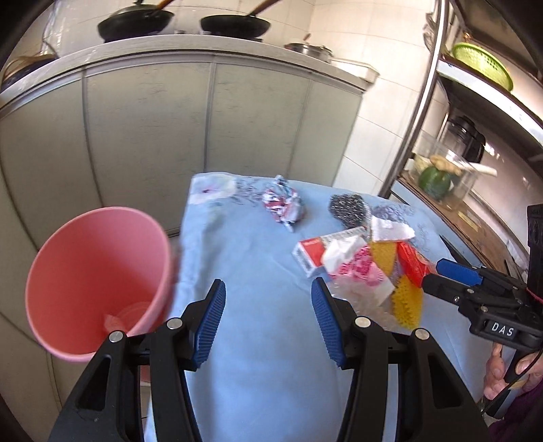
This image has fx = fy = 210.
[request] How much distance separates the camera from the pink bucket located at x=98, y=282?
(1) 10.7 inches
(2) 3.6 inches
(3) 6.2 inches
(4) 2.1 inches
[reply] 1
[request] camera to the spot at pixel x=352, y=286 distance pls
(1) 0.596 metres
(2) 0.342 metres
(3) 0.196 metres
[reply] 3
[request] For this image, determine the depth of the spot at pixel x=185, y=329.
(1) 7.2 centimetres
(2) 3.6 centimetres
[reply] 1
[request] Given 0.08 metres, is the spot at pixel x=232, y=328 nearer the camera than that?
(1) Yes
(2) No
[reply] 2
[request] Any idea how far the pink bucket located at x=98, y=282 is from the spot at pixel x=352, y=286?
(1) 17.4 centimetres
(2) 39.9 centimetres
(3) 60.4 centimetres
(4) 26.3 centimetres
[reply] 2
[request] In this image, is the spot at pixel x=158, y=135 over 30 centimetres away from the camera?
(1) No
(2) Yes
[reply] 2
